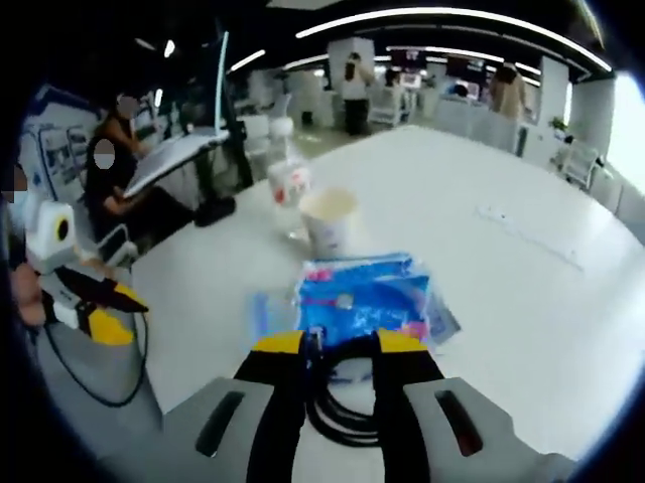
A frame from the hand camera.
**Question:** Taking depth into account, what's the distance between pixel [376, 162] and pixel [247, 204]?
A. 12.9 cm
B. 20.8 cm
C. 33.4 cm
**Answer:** C

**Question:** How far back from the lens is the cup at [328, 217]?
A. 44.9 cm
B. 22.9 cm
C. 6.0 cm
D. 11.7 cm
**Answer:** B

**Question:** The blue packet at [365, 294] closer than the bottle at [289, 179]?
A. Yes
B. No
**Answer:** A

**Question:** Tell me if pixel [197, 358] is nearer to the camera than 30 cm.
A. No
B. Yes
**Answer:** B

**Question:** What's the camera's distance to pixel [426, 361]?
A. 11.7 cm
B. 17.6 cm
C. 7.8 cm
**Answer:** C

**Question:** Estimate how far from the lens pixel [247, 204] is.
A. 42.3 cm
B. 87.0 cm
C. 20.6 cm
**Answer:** A

